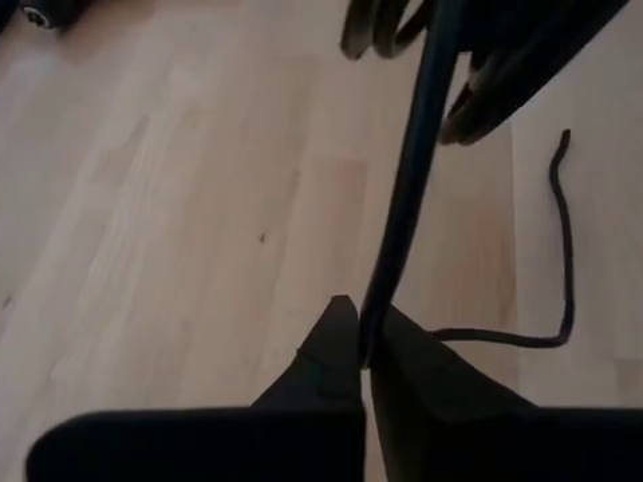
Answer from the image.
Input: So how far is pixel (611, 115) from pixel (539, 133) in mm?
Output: 44
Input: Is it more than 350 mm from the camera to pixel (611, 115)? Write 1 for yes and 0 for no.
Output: 0
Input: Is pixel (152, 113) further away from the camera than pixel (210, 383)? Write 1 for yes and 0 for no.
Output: 1
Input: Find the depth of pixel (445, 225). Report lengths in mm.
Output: 249
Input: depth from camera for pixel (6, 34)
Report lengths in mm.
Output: 431
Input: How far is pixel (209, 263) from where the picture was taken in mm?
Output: 269
